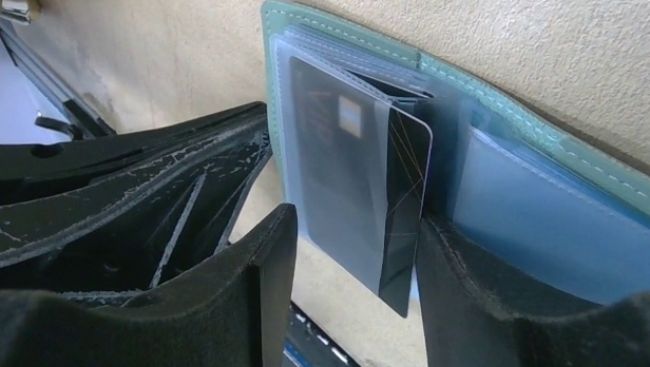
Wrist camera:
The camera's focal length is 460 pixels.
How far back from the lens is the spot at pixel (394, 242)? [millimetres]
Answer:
145 mm
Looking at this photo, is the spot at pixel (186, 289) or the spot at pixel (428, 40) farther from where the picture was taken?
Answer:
the spot at pixel (428, 40)
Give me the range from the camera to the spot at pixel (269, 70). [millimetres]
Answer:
156 mm
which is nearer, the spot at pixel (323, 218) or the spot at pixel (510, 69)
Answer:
the spot at pixel (510, 69)
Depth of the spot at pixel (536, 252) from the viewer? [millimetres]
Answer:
106 mm
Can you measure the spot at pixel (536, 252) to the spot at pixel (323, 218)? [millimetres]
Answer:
84 mm
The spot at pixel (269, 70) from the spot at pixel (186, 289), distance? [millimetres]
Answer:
93 mm
